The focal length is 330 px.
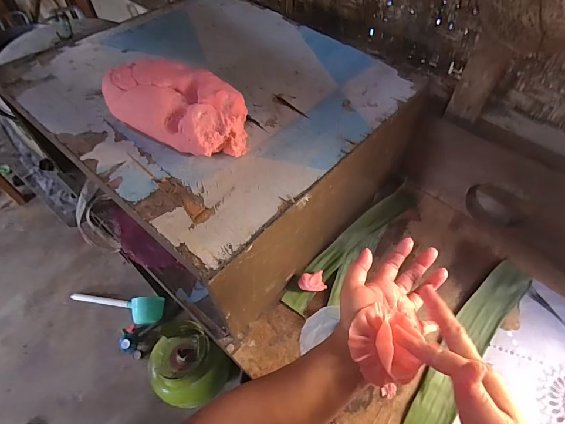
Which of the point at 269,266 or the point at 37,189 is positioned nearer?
the point at 269,266

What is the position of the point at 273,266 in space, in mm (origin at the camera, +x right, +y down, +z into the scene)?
(-13, 85, 509)

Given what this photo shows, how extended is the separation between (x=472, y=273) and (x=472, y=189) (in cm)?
21.2

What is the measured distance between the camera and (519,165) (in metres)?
0.589

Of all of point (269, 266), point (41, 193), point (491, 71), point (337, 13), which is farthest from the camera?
point (41, 193)

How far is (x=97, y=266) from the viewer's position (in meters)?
1.487

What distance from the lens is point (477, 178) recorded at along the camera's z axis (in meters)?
0.650

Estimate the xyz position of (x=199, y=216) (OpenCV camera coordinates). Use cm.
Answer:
(-10.5, 0.7, 42.6)

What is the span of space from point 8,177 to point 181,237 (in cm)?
173.2

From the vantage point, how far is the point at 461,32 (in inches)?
27.33

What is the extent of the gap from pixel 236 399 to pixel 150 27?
733 mm

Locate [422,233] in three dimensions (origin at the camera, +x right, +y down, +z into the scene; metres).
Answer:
(0.300, 0.047, 0.688)

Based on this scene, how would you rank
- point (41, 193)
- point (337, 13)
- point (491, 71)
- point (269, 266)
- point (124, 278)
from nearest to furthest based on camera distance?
point (269, 266) → point (491, 71) → point (337, 13) → point (41, 193) → point (124, 278)

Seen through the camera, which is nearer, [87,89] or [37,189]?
[87,89]

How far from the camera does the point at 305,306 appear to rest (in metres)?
0.599

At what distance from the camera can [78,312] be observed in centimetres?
138.4

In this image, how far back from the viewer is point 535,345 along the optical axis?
54.9 centimetres

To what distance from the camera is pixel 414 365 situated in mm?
288

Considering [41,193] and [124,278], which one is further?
[124,278]

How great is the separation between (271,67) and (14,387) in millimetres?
1460

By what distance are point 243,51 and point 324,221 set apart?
37.8 cm

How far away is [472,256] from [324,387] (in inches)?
19.58

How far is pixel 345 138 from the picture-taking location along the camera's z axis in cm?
50.6
